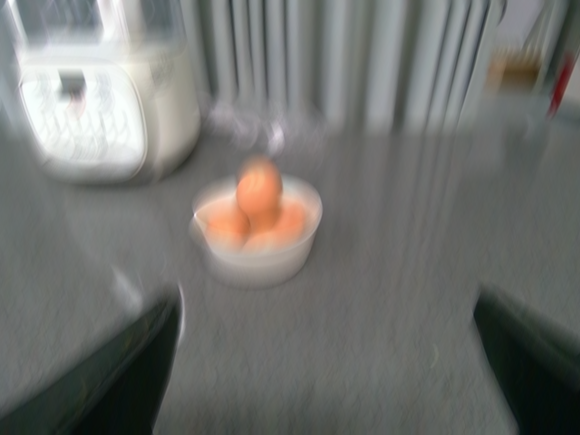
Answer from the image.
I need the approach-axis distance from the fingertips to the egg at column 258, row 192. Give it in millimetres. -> 213
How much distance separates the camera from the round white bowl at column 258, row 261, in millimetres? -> 301
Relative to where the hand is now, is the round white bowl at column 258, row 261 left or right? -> left
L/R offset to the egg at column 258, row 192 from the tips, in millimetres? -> left 37
